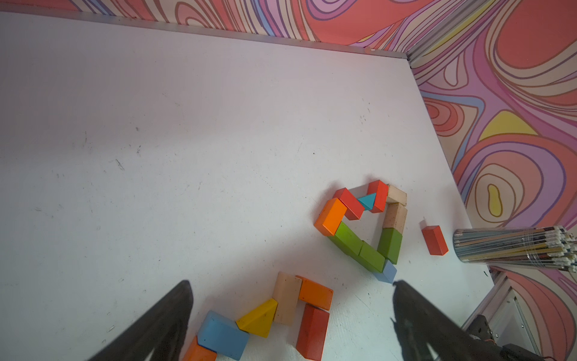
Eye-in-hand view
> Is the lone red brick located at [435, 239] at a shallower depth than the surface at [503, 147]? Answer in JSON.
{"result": true}
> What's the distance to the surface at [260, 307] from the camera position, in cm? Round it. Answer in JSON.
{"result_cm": 30}
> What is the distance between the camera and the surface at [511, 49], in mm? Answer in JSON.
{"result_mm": 530}
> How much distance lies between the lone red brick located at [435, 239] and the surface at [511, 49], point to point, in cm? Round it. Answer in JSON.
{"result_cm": 52}
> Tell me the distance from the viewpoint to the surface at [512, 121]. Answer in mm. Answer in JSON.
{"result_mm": 551}
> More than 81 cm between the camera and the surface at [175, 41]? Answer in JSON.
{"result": false}
